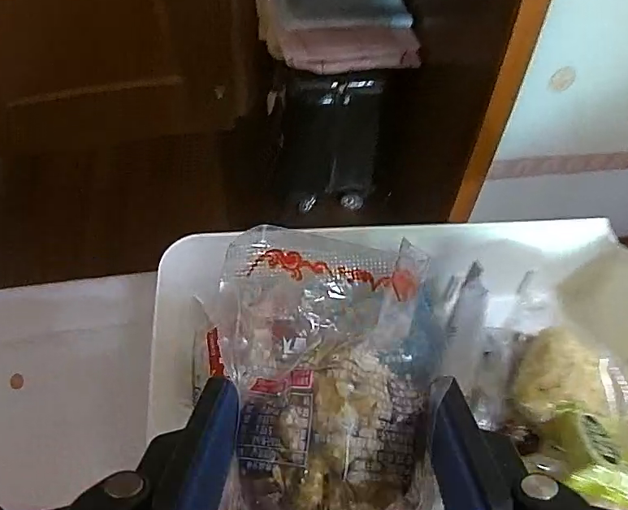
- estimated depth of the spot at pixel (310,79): 91.0 cm.
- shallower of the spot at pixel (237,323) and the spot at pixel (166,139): The spot at pixel (237,323).
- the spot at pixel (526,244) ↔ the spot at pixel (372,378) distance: 23.4 cm.
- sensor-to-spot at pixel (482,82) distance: 70.1 cm.
